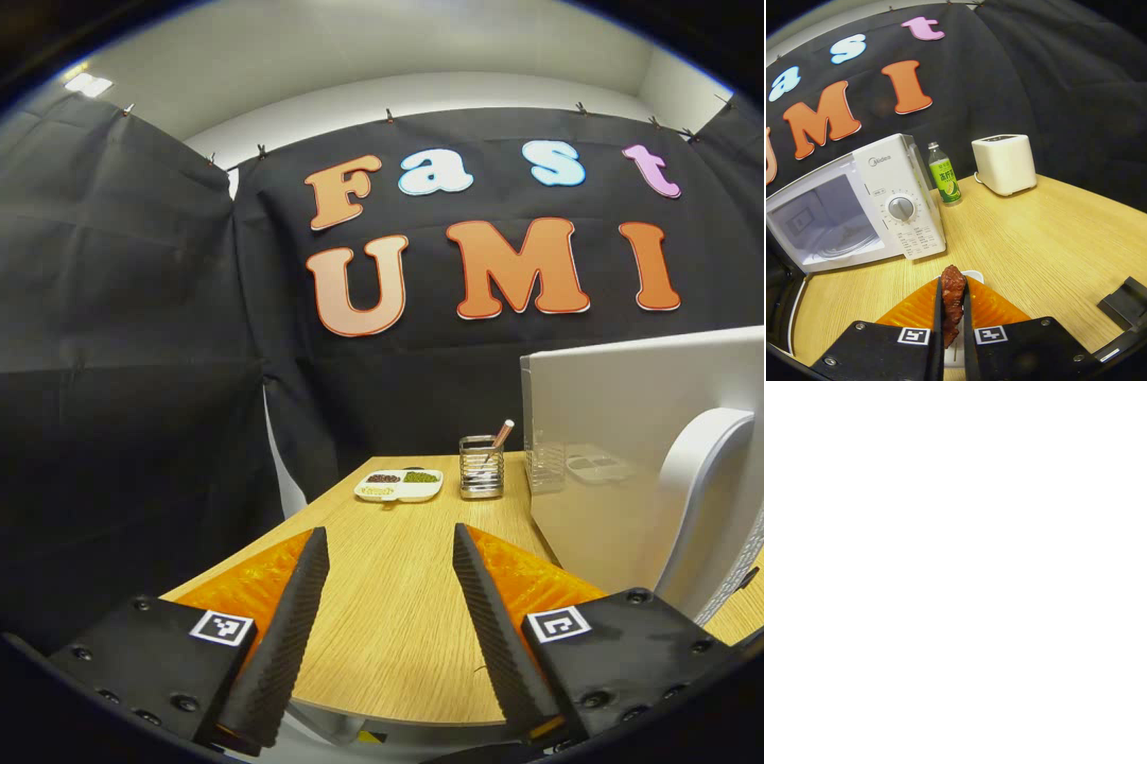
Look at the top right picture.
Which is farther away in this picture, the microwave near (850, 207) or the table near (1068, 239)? microwave
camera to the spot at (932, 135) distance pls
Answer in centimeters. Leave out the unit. 74.0
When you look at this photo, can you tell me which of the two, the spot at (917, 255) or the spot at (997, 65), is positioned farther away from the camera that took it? spot at (997, 65)
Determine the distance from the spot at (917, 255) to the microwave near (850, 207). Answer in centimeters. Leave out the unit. 35.4
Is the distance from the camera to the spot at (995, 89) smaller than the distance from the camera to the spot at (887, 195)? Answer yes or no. No
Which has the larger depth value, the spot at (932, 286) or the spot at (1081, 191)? spot at (1081, 191)
